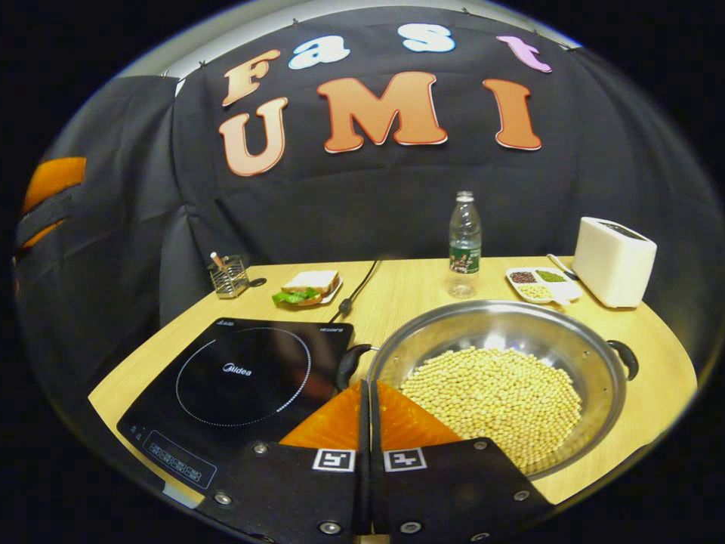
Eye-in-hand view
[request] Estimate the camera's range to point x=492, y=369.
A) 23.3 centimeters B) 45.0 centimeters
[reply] A
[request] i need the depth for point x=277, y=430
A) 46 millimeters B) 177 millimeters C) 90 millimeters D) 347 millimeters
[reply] B
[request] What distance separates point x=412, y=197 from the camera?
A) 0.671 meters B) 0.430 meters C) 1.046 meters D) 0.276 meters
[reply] A
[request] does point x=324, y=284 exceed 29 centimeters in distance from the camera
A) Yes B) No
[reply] A
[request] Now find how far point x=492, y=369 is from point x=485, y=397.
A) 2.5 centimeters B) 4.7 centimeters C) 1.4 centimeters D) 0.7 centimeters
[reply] B
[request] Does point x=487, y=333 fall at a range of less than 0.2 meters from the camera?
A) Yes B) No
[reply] B
